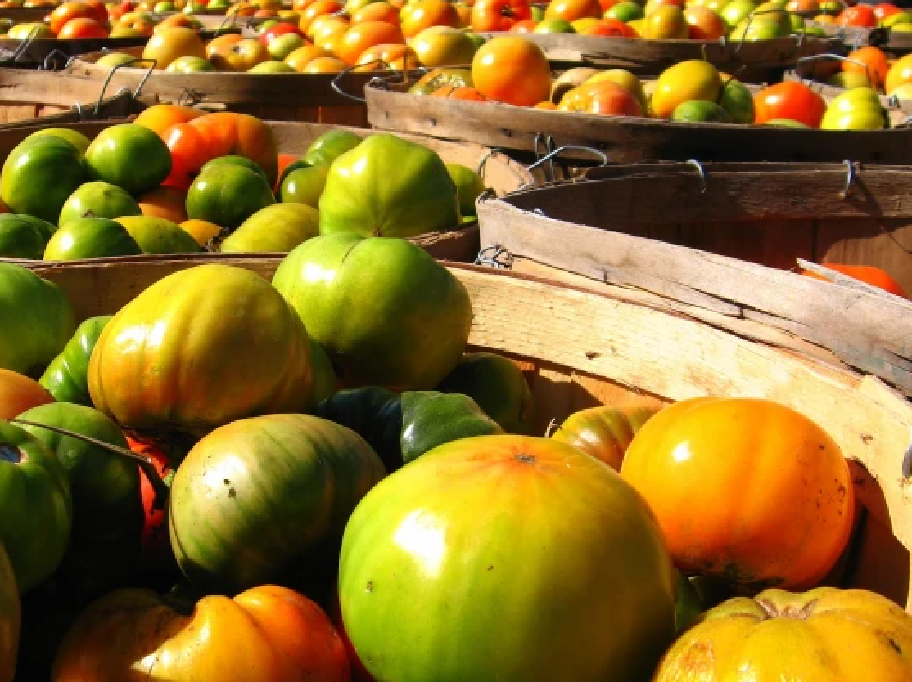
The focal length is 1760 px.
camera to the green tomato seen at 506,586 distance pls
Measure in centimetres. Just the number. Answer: 53.4
